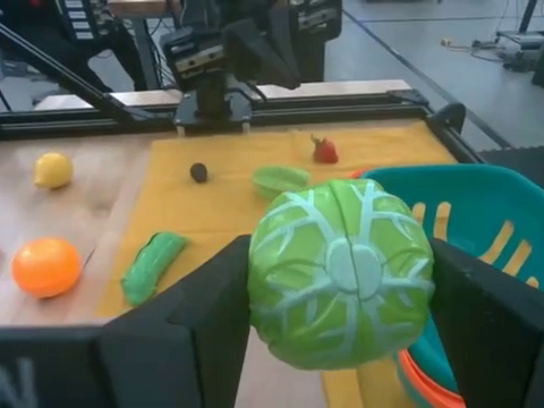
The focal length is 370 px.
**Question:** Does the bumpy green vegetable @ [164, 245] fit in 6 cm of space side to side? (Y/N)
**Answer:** Y.

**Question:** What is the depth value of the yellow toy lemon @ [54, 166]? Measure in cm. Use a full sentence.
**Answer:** The distance from the camera to the yellow toy lemon @ [54, 166] is 46.6 cm.

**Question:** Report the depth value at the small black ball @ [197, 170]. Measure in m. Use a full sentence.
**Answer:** In this image, the depth of the small black ball @ [197, 170] is roughly 0.487 m.

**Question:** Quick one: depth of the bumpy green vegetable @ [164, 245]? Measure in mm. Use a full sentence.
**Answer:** The bumpy green vegetable @ [164, 245] lies at roughly 370 mm from the camera.

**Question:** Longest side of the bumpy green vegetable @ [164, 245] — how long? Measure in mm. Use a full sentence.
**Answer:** In the real world, the longest dimension of the bumpy green vegetable @ [164, 245] is about 79 mm.

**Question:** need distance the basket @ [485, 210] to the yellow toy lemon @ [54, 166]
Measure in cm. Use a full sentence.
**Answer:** The straight-line distance between the basket @ [485, 210] and the yellow toy lemon @ [54, 166] is 50.9 cm.

